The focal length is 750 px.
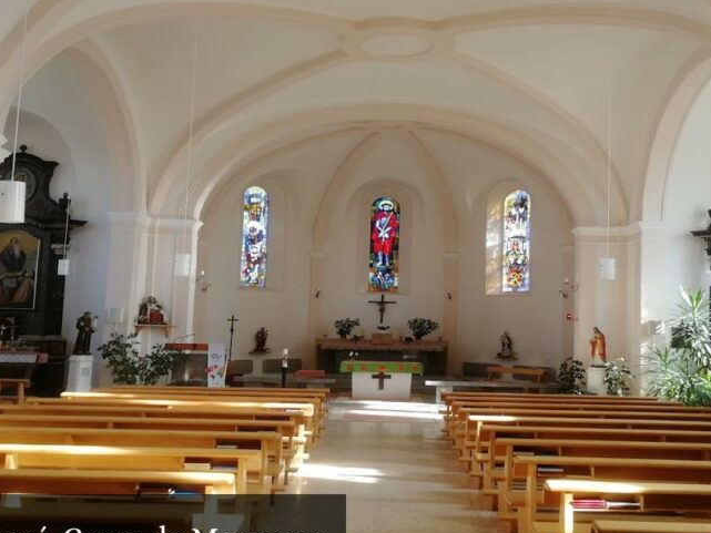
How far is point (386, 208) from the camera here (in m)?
21.3

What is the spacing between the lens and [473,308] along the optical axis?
20.0 metres

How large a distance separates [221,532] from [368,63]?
10.1 meters

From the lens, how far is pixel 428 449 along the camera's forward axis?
9.26m

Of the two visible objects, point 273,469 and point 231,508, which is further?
point 273,469

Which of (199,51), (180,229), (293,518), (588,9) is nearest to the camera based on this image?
(293,518)

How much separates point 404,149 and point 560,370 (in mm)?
7214

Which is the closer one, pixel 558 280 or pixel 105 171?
pixel 105 171

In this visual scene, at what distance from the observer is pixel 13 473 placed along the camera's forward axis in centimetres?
338

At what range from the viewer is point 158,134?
1396 centimetres

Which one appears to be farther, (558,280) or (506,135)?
(558,280)

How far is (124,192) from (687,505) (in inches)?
492

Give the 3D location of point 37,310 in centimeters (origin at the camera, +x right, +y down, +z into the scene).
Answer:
(-626, 87, 1494)

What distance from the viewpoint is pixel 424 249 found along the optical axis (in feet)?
68.5

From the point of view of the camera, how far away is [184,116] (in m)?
13.8

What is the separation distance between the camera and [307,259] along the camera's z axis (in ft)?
67.1

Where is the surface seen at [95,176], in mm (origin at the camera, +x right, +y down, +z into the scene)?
(-5200, -1804, 15178)

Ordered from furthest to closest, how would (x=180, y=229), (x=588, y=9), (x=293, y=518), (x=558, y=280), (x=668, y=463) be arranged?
(x=558, y=280)
(x=180, y=229)
(x=588, y=9)
(x=293, y=518)
(x=668, y=463)

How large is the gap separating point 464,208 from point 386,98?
6220mm

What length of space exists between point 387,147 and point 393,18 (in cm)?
897

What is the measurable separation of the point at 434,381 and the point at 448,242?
16.9 feet

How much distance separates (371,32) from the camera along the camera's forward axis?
10908 mm

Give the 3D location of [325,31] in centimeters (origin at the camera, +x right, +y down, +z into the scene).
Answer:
(-45, -359, 1142)
